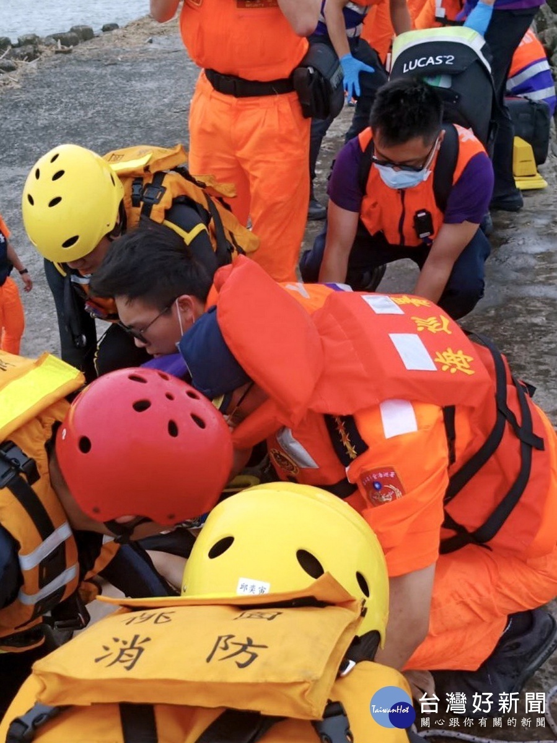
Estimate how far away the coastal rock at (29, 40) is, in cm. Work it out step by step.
Edges: (17, 40), (41, 39)
Actual size ≈ 32.5 cm
Size in pixels = sqrt((41 - 17)^2 + (40 - 39)^2) = 24 px
Focal length ≈ 840 px
Depth = focal length * actual size / size in pixels = 840 * 32.5 / 24 = 1137.5 cm
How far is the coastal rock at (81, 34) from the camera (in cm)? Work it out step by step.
Edges: (70, 32), (94, 32)
Actual size ≈ 33.5 cm
Size in pixels = 94 - 70 = 24 px
Depth = focal length * actual size / size in pixels = 840 * 33.5 / 24 = 1172.5 cm
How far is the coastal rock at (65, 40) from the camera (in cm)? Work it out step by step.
Edges: (54, 41), (78, 37)
Actual size ≈ 33.3 cm
Size in pixels = sqrt((78 - 54)^2 + (41 - 37)^2) = 24 px
Depth = focal length * actual size / size in pixels = 840 * 33.3 / 24 = 1165.5 cm
